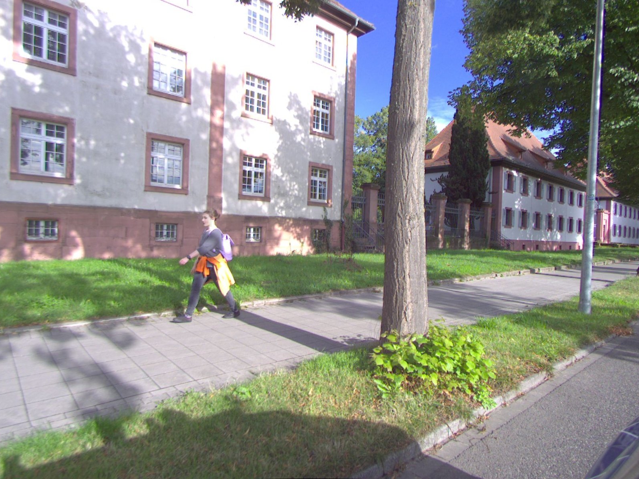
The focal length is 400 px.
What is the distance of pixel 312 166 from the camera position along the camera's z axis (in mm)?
19232

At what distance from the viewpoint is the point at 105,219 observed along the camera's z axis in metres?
13.0

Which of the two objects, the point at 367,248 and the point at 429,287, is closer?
the point at 429,287

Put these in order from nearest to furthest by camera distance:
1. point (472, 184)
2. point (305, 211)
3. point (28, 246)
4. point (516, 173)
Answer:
point (28, 246) < point (305, 211) < point (472, 184) < point (516, 173)

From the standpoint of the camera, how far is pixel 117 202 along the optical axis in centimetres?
1333

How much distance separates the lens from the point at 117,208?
43.6ft

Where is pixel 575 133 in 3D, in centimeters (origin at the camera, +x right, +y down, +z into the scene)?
(1399, -557, 2176)

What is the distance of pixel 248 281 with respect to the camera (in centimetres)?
830

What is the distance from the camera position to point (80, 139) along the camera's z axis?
495 inches

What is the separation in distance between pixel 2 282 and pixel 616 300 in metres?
12.0

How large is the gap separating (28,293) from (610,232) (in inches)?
2611

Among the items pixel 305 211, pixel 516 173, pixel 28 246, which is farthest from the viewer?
pixel 516 173

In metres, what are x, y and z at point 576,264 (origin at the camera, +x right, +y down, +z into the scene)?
(11.32, 1.06, 17.59)

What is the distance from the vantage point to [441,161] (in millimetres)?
36290

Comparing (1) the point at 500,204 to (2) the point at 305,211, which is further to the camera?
(1) the point at 500,204

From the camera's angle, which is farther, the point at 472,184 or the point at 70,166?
the point at 472,184

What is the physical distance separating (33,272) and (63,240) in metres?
5.35

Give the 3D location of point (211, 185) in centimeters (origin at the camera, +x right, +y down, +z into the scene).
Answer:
(-424, -206, 1555)

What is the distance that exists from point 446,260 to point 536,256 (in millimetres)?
7252

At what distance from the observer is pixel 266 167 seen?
17.3 meters

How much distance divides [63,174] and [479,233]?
30.4m

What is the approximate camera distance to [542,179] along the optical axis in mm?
37926

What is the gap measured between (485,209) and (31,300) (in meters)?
31.0
